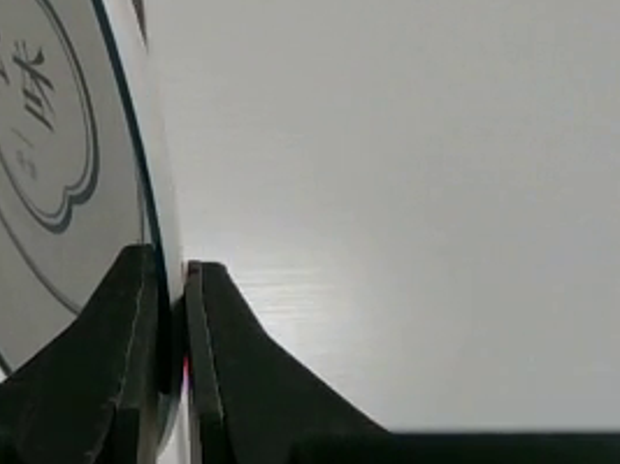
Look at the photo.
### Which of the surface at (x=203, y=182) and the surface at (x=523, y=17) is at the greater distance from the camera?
The surface at (x=523, y=17)

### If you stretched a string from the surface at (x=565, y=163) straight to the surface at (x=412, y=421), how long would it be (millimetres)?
187 millimetres

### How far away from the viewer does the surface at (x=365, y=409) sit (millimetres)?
509 millimetres

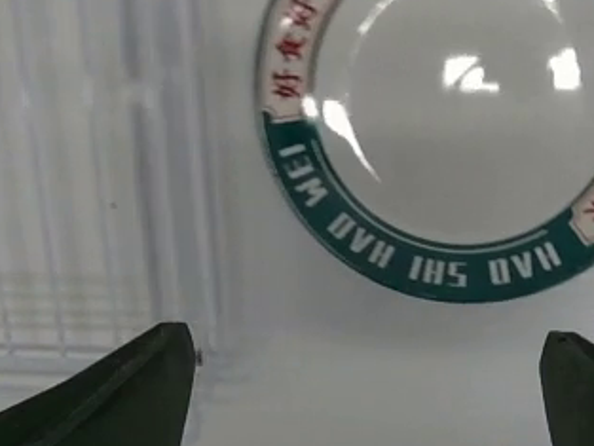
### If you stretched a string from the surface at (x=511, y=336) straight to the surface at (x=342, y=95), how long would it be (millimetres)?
133 millimetres

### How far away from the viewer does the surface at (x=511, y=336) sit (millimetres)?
333 millimetres

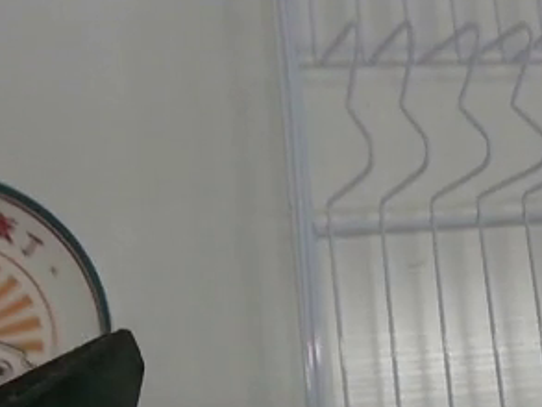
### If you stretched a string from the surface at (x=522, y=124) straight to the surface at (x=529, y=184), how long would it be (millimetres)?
40 millimetres

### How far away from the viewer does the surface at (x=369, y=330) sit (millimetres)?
428 millimetres

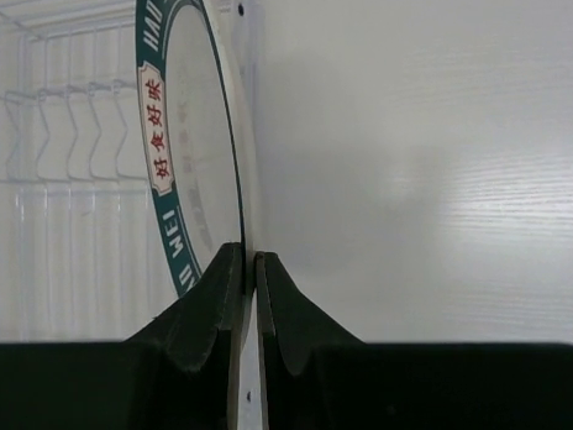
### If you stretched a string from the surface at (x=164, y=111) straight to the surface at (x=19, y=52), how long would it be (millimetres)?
404 millimetres

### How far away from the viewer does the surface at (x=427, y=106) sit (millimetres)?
407 millimetres

